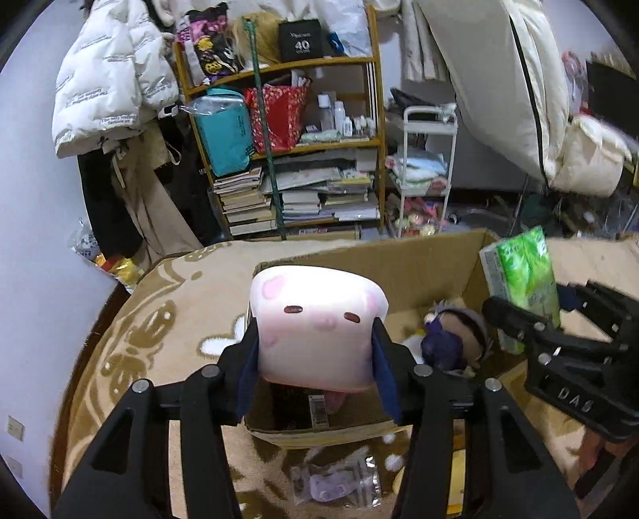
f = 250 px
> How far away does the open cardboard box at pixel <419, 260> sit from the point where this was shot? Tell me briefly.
Roughly 9.1 in.
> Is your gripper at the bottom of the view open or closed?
It is open, with its two jaws spread apart around a soft-looking pink object.
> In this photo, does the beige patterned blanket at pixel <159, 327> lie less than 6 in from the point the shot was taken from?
No.
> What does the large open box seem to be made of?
It seems to be made of brown cardboard.
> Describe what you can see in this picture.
Black gripper jaws are on either side of a pink, pig-faced object over an open cardboard box on a beige patterned blanket, with a green packet held by another black gripper at the right and crowded shelves and hanging clothes behind.
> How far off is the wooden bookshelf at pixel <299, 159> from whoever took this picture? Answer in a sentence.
The depth is 35.4 in.
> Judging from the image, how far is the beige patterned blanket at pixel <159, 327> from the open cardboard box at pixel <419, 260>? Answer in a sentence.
That's roughly 14.2 in.
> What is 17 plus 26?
43
